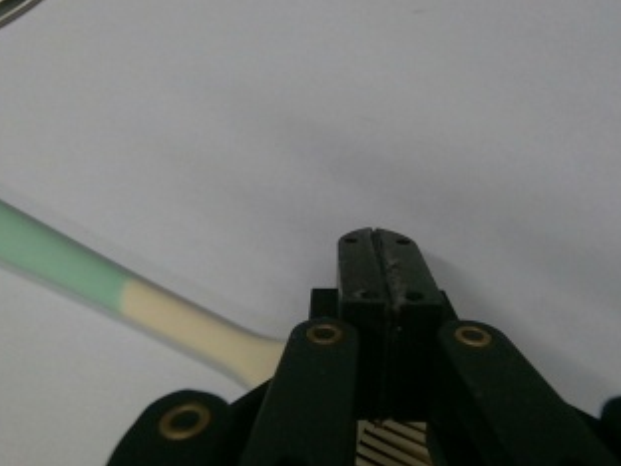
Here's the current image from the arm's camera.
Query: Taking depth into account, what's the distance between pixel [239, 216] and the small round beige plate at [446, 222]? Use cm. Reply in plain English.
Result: This image doesn't seem to have a small round beige plate in it.
Query: How far away from the viewer does pixel [162, 224] sit? Use cm. Reply in plain English.
Result: It's roughly 13.2 centimetres from the lens.
Query: Along the viewing direction, how far away is pixel [104, 154]? Use cm. Reply in plain English.
Result: About 14.4 centimetres from the camera.
Query: What is the depth value of the utensil at [58, 261]? Use cm. Reply in plain English.
Result: It's about 12.9 centimetres away.
